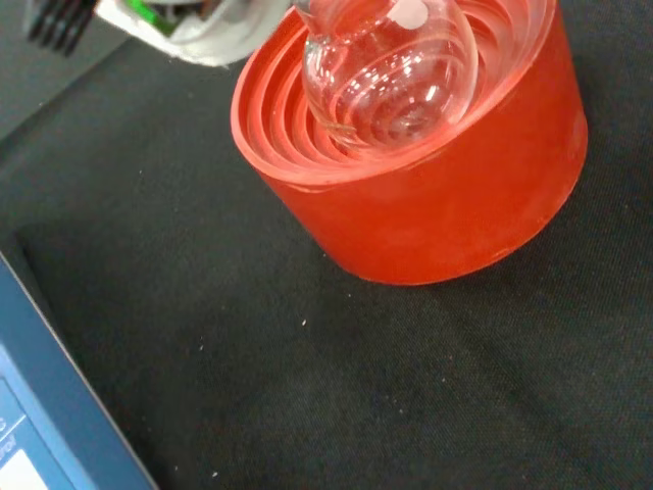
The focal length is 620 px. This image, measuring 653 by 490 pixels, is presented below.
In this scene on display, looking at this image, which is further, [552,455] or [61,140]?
[61,140]

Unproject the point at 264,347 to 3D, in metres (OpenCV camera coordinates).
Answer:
(-0.020, 0.032, 0.196)

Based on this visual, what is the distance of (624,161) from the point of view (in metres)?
0.177

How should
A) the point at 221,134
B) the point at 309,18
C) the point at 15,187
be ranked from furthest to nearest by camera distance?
the point at 15,187, the point at 221,134, the point at 309,18

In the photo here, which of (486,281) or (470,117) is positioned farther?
(486,281)

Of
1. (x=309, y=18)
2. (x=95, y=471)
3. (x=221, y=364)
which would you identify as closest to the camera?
(x=95, y=471)

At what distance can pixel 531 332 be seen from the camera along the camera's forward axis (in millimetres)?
161

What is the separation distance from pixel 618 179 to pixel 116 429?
0.498 feet

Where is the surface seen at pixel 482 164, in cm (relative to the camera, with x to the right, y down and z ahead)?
(3.6, -1.9, 14.9)

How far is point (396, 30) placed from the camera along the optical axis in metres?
0.159

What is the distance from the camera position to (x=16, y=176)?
1.109 ft

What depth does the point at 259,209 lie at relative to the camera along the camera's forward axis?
23.5 centimetres

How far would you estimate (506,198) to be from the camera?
0.526ft

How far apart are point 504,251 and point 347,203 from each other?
49 mm

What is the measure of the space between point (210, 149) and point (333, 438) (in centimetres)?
14.9

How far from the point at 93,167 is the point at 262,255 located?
0.437 ft

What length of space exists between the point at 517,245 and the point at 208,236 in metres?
0.119

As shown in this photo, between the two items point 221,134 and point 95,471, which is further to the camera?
point 221,134

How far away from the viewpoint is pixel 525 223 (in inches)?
6.68

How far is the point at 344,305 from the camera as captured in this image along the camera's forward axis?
19.2 centimetres

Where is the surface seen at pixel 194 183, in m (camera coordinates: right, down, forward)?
(-0.057, -0.027, 0.264)

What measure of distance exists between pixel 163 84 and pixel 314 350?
19.7cm

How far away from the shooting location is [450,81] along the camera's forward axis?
0.161 metres
